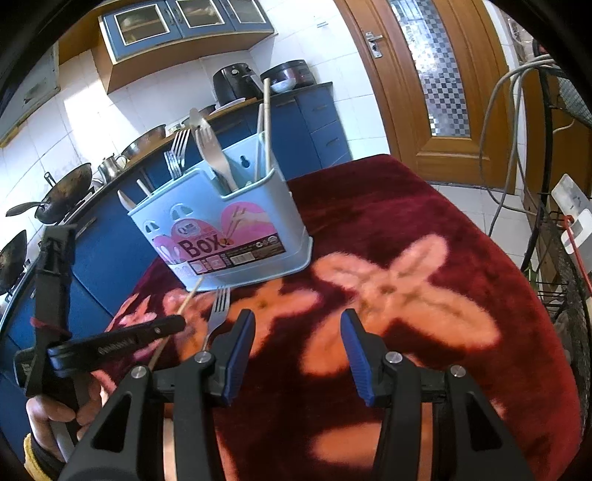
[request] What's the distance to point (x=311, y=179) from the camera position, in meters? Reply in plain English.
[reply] Measured from the camera, point (x=311, y=179) is 0.442 meters away.
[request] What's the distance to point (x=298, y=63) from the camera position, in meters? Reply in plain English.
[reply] Measured from the camera, point (x=298, y=63) is 1.001 meters away.
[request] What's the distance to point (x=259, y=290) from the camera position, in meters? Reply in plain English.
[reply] Measured from the camera, point (x=259, y=290) is 0.236 meters away.
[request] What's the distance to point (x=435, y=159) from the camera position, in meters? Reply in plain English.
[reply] Measured from the camera, point (x=435, y=159) is 1.138 meters away.
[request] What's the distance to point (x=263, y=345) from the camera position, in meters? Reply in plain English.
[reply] Measured from the camera, point (x=263, y=345) is 0.175 meters away.
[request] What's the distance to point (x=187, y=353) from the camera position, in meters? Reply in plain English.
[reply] Measured from the camera, point (x=187, y=353) is 0.194 meters away.
